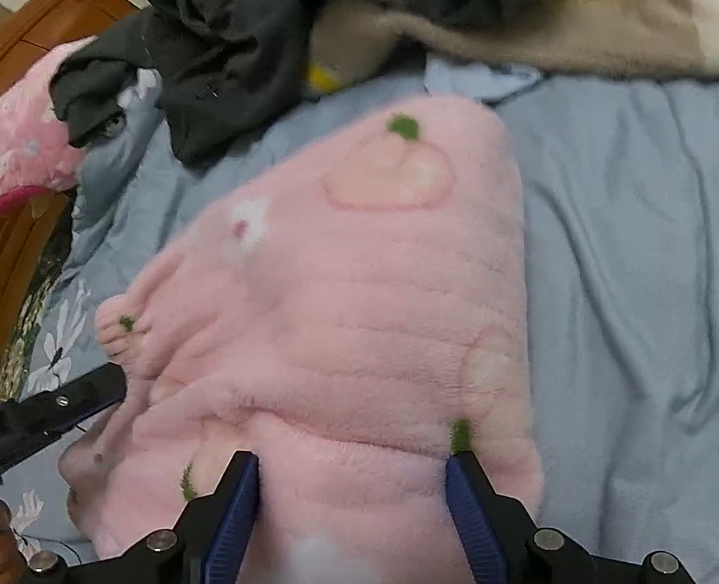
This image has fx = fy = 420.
| camera-to-pixel (x=73, y=129) distance (centimetres) | 41 |
| measured distance the pink pillow at (x=27, y=145) to pixel (x=73, y=398) (centimetres) | 56 |
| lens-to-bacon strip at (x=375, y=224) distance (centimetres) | Not in view. |
| range pixel (x=551, y=33) to pixel (x=660, y=314) (centimetres) | 19 |
